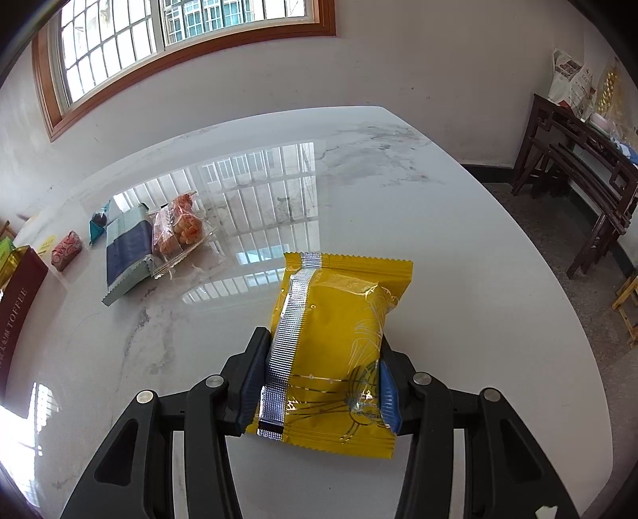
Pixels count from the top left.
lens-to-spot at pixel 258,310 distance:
14.6 centimeters
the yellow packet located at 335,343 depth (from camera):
9.7 centimeters
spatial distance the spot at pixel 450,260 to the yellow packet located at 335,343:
11.8 centimeters
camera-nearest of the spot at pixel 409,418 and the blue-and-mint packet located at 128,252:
the spot at pixel 409,418
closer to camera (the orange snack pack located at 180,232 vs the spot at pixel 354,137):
the orange snack pack located at 180,232
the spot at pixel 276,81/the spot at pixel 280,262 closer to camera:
the spot at pixel 280,262
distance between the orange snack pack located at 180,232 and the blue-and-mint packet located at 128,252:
5.7 centimeters
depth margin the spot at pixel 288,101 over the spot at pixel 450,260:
72.7 centimeters
